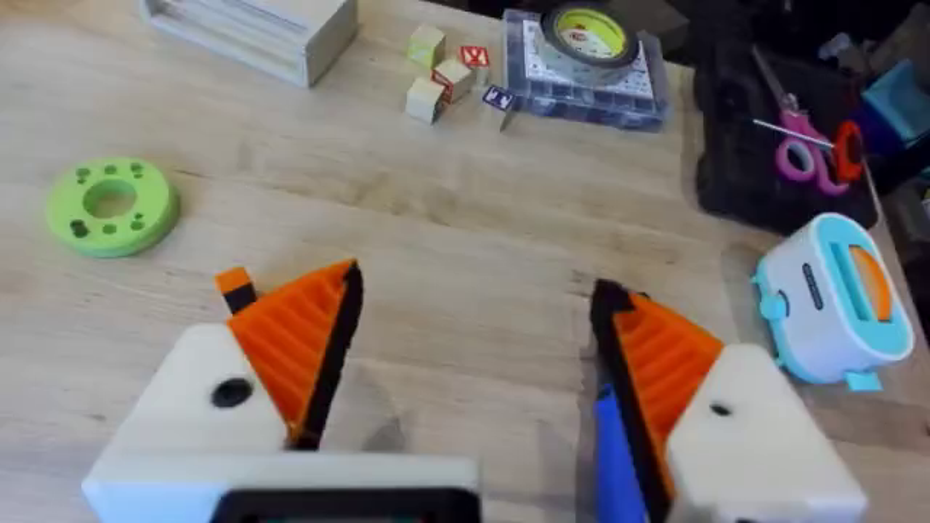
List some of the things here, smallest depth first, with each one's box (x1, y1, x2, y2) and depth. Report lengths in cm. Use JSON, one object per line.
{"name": "blue plastic object", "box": [594, 385, 647, 523], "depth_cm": 36.7}
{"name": "blue plastic object", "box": [846, 372, 884, 392], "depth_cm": 42.5}
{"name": "toy toaster", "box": [753, 214, 914, 391], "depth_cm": 42.6}
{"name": "green plastic disc", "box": [46, 158, 179, 257], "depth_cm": 43.2}
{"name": "blue plastic object", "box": [760, 293, 788, 321], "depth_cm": 48.4}
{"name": "black plastic case", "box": [693, 41, 878, 235], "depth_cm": 51.8}
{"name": "pink scissors", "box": [751, 46, 849, 196], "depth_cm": 52.5}
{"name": "wooden letter block", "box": [405, 77, 445, 123], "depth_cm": 52.9}
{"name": "wooden letter block", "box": [482, 86, 514, 131], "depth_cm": 54.7}
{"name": "wooden letter block", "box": [432, 58, 475, 103], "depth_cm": 55.1}
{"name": "wooden letter block", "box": [459, 45, 491, 89], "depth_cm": 57.1}
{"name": "wooden letter block", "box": [407, 25, 446, 68], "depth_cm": 57.2}
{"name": "clear plastic organizer box", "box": [503, 10, 670, 131], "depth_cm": 58.3}
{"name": "tape roll", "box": [536, 3, 639, 86], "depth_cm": 59.2}

